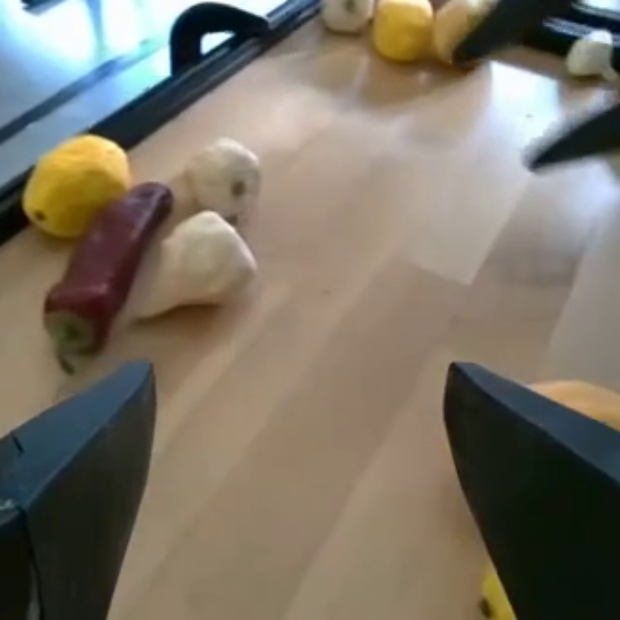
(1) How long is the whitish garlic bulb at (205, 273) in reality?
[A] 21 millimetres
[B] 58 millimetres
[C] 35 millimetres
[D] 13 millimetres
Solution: [B]
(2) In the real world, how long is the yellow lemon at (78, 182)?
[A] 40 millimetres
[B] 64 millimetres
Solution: [B]
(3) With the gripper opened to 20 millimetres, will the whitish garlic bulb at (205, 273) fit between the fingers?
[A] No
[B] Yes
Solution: [A]
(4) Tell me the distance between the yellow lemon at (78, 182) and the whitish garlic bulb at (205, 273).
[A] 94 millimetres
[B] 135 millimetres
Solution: [A]
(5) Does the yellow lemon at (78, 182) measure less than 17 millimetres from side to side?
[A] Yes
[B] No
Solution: [B]
